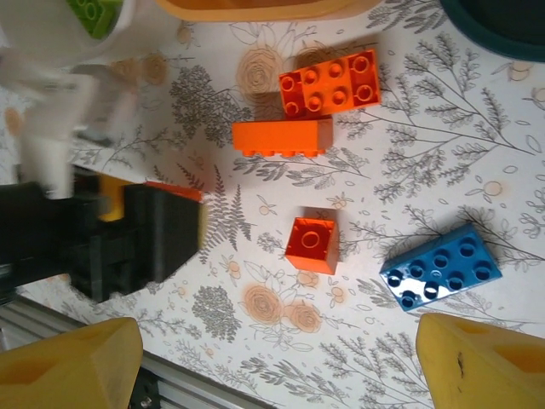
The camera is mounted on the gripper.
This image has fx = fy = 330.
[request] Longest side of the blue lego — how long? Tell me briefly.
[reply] The estimate for the length of the blue lego is 63 millimeters.
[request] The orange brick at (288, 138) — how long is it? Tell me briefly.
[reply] Measured along its longest side, the orange brick at (288, 138) is about 68 millimeters.
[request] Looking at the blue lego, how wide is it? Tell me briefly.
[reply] The breadth of the blue lego is about 34 millimeters.
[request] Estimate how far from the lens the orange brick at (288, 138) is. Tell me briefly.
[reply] From where the picture was taken, the orange brick at (288, 138) is about 215 millimeters away.
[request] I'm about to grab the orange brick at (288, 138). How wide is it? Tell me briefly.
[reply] The width of the orange brick at (288, 138) is 22 millimeters.
